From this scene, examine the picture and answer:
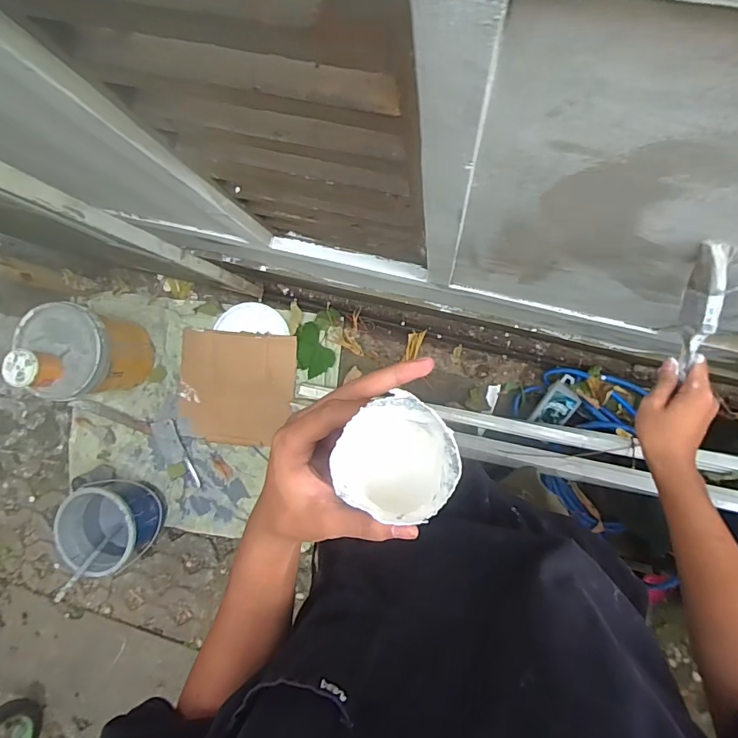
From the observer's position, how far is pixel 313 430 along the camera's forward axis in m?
0.29

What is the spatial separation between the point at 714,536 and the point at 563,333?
890mm

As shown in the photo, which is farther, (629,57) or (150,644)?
(150,644)

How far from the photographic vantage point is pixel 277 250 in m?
1.06

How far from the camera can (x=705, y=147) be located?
0.30 m

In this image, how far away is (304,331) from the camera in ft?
5.17

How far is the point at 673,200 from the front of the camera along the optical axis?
1.259 feet

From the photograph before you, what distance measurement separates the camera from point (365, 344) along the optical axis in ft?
5.12

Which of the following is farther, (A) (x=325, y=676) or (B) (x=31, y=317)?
(B) (x=31, y=317)

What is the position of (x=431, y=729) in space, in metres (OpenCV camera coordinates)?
(0.036, 0.209, 0.261)

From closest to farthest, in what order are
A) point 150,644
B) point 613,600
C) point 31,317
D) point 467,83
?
1. point 467,83
2. point 613,600
3. point 31,317
4. point 150,644

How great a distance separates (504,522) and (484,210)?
361 mm

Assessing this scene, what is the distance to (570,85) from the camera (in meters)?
0.28

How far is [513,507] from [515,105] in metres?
0.44

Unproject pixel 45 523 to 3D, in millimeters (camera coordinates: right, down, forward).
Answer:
(-1168, 557, 1630)

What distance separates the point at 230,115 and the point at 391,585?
0.50 m

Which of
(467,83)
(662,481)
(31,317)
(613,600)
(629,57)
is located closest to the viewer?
(629,57)

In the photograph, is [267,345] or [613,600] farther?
[267,345]

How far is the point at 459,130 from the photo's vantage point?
34.1 cm

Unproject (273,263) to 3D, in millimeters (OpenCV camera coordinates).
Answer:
(-298, -331, 1410)

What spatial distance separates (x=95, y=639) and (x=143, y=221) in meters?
1.49

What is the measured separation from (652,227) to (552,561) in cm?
33.4

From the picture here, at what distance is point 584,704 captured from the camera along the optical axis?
0.890 feet
